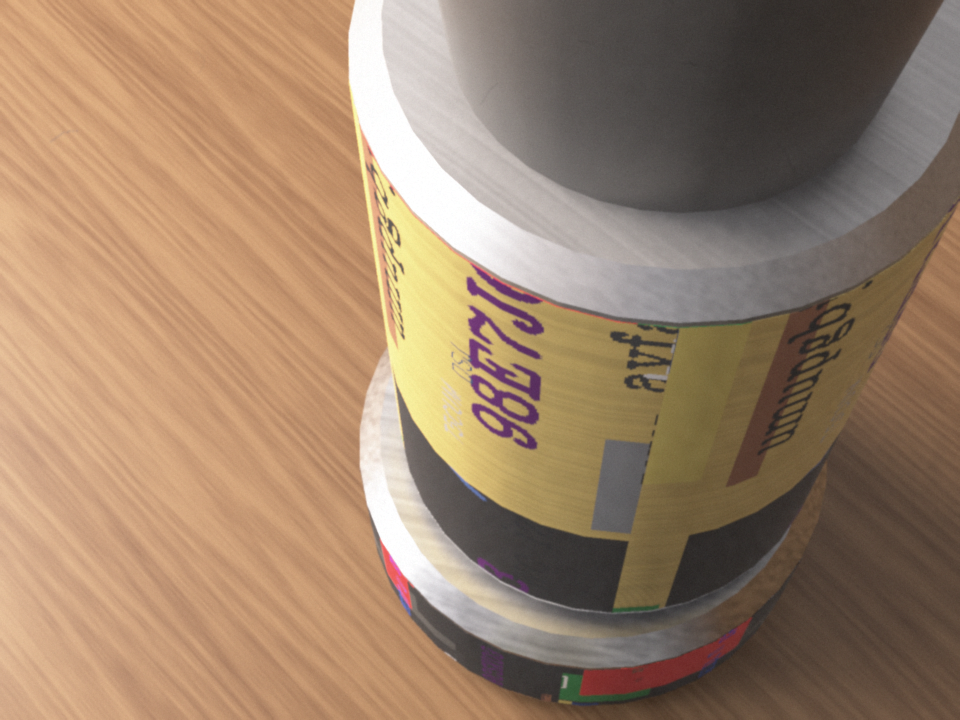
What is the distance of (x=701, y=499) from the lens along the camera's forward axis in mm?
197

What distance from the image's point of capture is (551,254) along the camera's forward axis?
0.151 metres

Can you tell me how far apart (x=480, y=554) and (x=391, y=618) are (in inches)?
1.96

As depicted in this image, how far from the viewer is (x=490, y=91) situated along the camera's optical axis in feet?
0.482

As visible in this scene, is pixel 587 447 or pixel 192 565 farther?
pixel 192 565

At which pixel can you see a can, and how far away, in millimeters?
(630, 331), 153 millimeters

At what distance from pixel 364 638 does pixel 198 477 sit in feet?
0.159

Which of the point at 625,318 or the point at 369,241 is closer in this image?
the point at 625,318

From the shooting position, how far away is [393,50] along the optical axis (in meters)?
0.162

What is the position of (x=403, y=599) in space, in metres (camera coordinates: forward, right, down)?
(0.272, -0.014, 0.045)

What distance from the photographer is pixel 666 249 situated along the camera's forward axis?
0.150 m

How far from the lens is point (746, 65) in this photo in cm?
12.5

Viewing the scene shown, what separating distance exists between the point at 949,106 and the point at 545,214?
46 mm

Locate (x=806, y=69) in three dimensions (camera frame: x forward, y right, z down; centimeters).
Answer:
(12.8, 2.9, -2.6)

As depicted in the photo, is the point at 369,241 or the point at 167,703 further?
the point at 369,241

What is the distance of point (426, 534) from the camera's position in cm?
25.2

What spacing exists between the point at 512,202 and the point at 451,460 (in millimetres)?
68

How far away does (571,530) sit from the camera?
0.209 m
